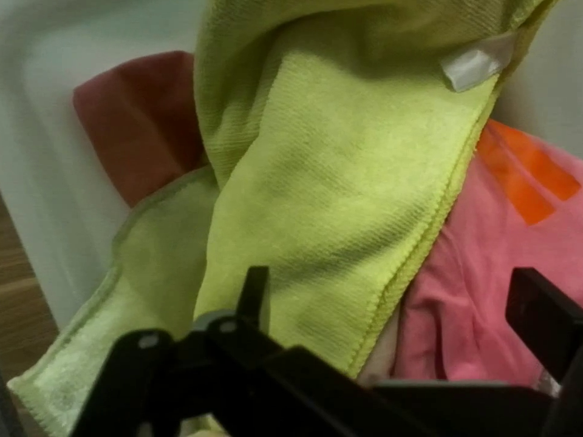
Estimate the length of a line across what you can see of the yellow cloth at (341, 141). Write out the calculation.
Actual span ≈ 12.2 cm
Endpoints: (195, 69), (455, 197)
Apparent span = sqrt((455 - 195)^2 + (197 - 69)^2) = 290 px
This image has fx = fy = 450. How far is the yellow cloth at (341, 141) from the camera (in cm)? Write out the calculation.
Depth = focal length * actual span / apparent span = 450 * 12.2 / 290 = 18.9 cm
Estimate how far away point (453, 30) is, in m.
0.199
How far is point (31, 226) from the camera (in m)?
0.176
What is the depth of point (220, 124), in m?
0.211
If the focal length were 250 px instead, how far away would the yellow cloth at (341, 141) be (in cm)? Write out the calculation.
Depth = focal length * actual span / apparent span = 250 * 12.2 / 290 = 10.5 cm
